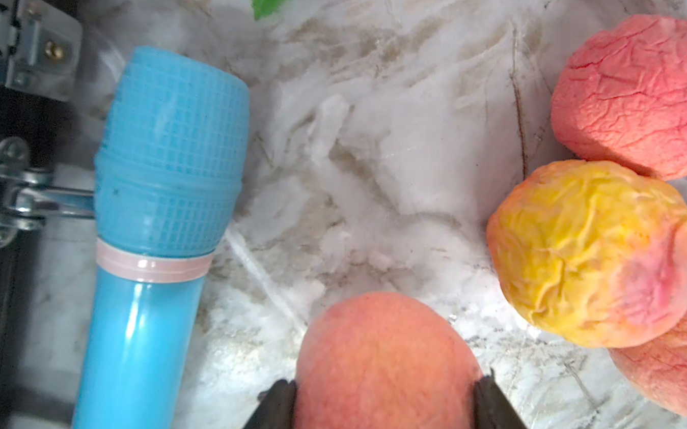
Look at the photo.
I want to know how far point column 437, row 154 is from the camera. Roughly is fine. Use a full sentence. Answer: Point column 437, row 154 sits 156 mm from the camera.
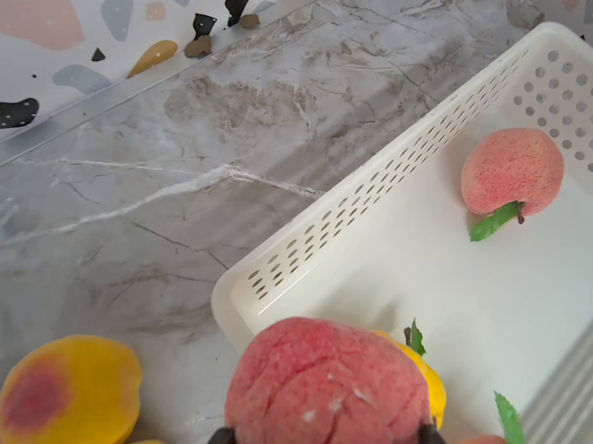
I want to know how far point column 355, row 379 is from the camera. Roughly is fine. Use a full sentence. Answer: Point column 355, row 379 sits 81 mm from the camera.
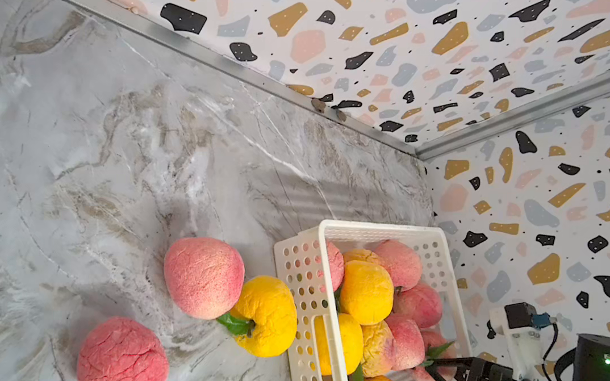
I want to know how far point column 50, row 42 is from the camera. Roughly is fine. Use a full sentence. Answer: Point column 50, row 42 sits 307 mm from the camera.
